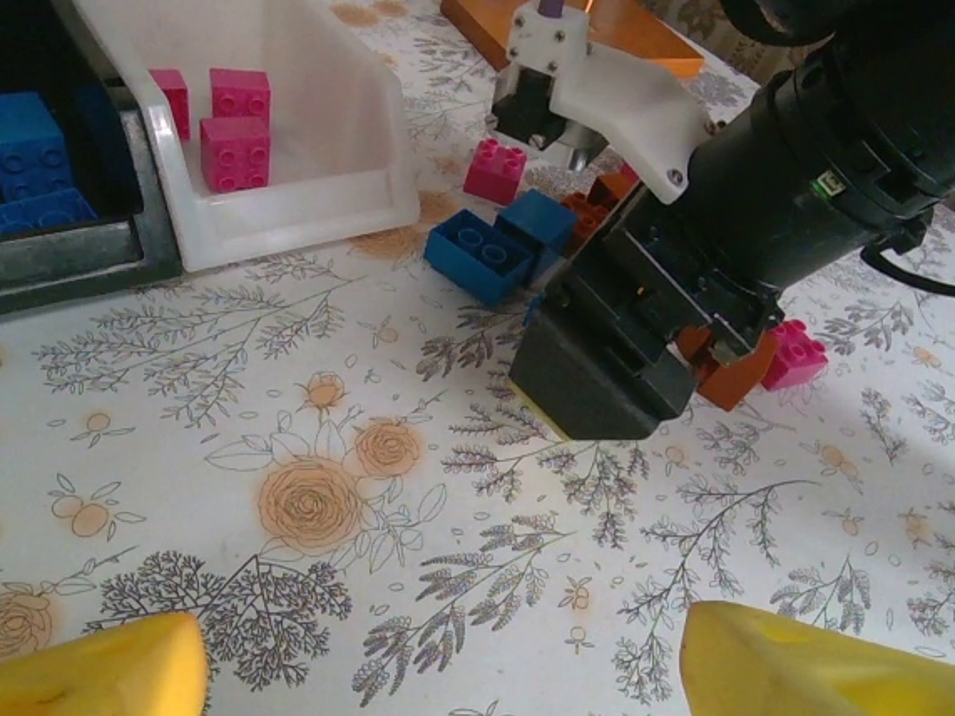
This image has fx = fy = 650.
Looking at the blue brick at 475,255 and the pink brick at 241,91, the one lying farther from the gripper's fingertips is the pink brick.
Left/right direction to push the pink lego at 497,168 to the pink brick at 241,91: left.
